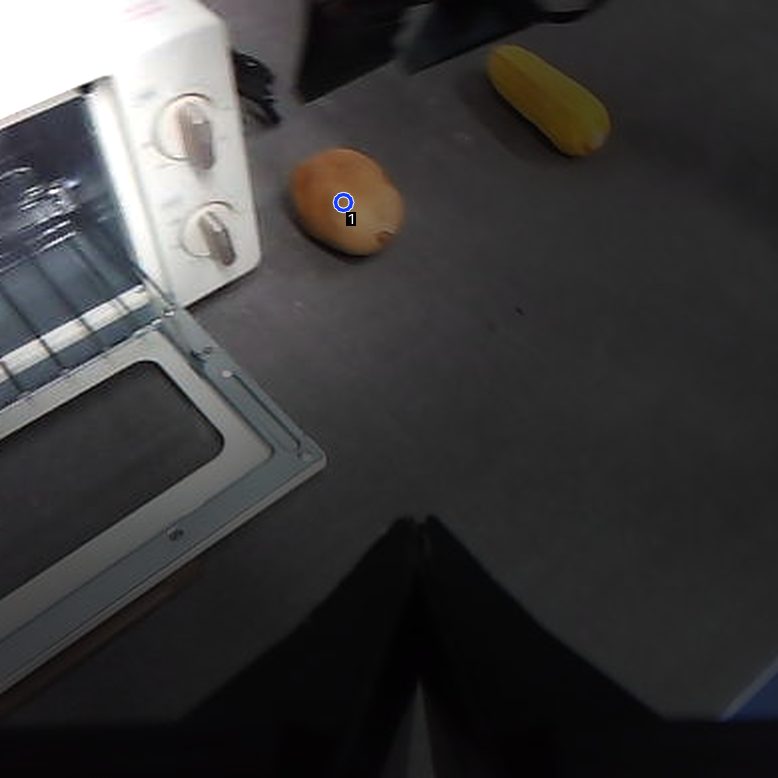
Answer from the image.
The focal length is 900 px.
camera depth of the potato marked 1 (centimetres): 59
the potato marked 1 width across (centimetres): 9
